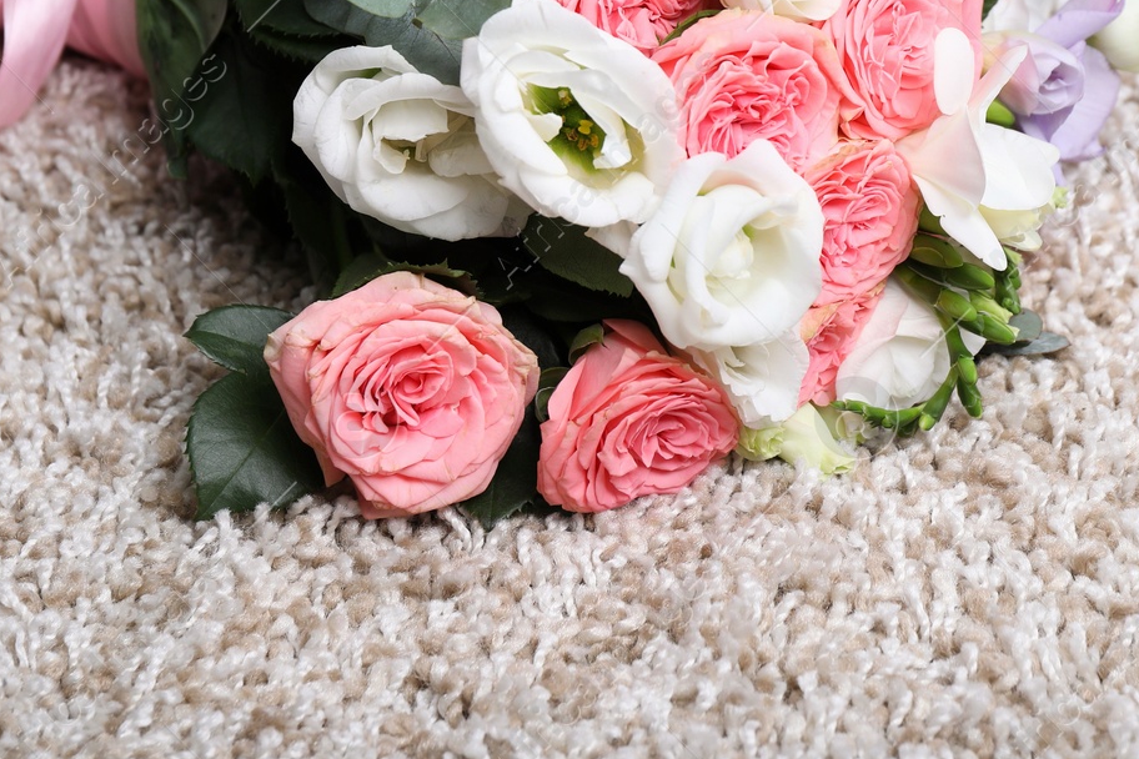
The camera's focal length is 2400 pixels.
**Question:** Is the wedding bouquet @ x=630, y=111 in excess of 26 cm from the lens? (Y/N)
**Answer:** Y

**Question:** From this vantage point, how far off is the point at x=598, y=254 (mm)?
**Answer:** The point at x=598, y=254 sits about 470 mm away.

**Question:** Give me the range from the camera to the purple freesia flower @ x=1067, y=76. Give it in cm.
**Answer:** It's roughly 51.4 cm from the lens.

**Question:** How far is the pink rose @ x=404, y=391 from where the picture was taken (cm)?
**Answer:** Maybe 46.5 cm.

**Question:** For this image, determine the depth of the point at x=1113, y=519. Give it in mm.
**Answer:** That's 488 mm.

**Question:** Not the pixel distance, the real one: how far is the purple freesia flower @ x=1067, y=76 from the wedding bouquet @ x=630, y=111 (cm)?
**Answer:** My estimate is 12.0 cm.

